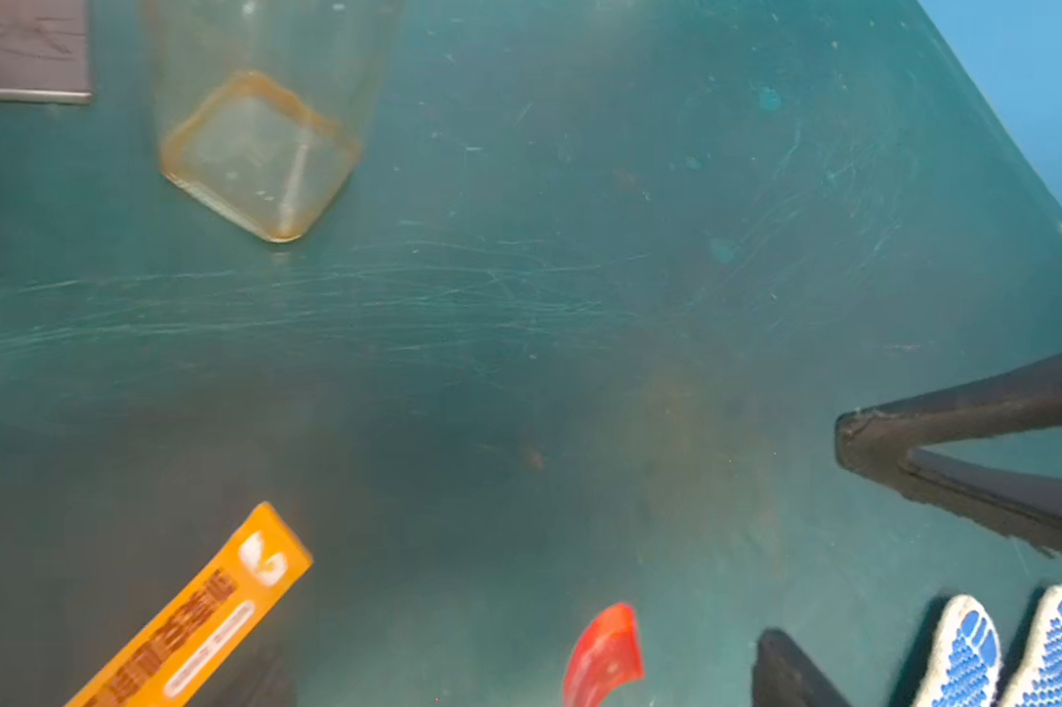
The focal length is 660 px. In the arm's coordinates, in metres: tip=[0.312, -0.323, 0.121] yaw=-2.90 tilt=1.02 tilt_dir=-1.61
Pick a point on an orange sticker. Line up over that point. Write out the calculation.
Orange sticker: at (146, 684)
Where the gripper would land: (363, 654)
Offset right in the picture ~ -0.053 m
Offset up in the picture ~ -0.006 m
Picture right, in the arm's axes = (cos(yaw), sin(yaw)) = (cos(-2.90), sin(-2.90)) = (-0.971, -0.239)
Picture up, in the arm's axes = (-sin(yaw), cos(yaw)) = (0.239, -0.971)
Move = offset right * picture right + offset up * picture up = -0.053 * (-0.971, -0.239) + (-0.006) * (0.239, -0.971) = (0.050, 0.018) m
Target = tip + move = (0.312, -0.323) + (0.050, 0.018) = (0.362, -0.305) m
Length of the move = sqrt(0.050**2 + 0.018**2) = 0.053 m
Lined up before moving (within 0.02 m)? 0.053 >= 0.02, so no
